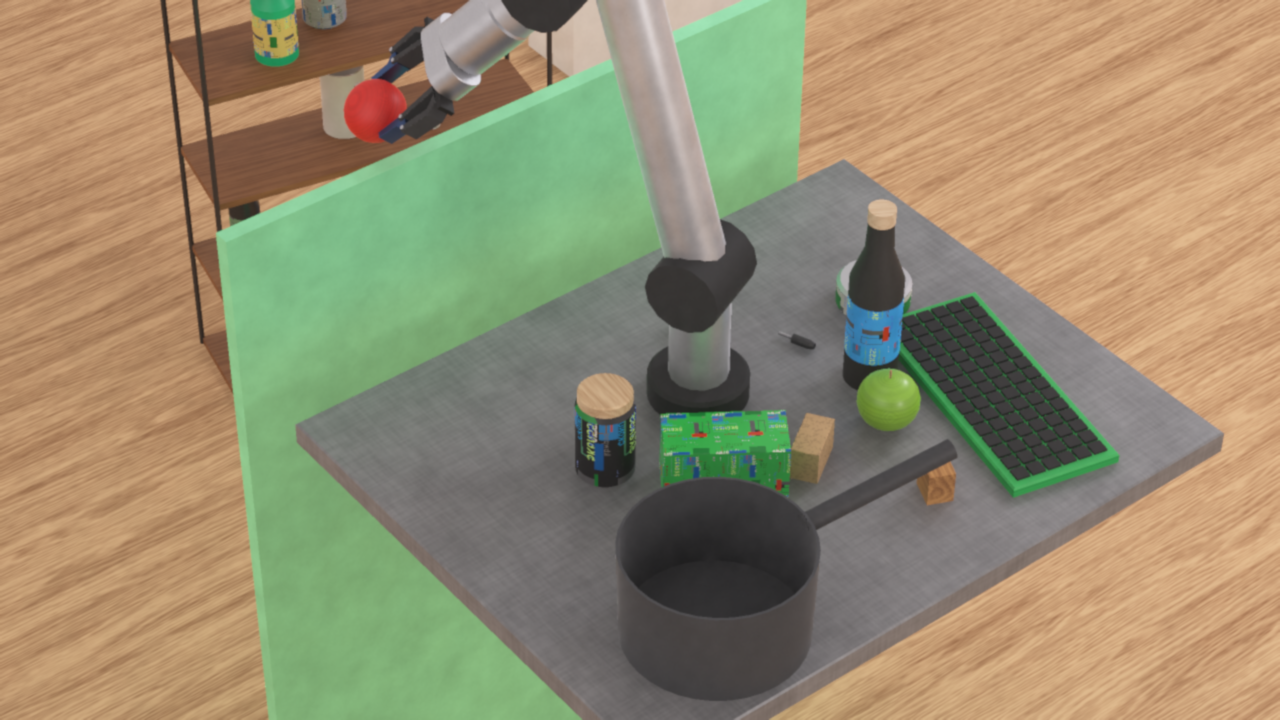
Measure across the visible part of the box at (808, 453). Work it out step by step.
Actual size ≈ 7.2 cm
Opposite edges: (799, 479), (823, 417)
Size in pixels = sqrt((823 - 799)^2 + (479 - 417)^2) = 66 px
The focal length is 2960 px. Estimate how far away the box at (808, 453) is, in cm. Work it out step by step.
Distance from the camera = focal length * actual size / size in pixels = 2960 * 7.2 / 66 = 322.9 cm
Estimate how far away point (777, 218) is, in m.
3.461
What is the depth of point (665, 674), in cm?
287.5
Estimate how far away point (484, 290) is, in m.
3.409
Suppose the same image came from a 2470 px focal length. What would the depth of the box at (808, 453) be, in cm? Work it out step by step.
Distance from the camera = focal length * actual size / size in pixels = 2470 * 7.2 / 66 = 269.5 cm
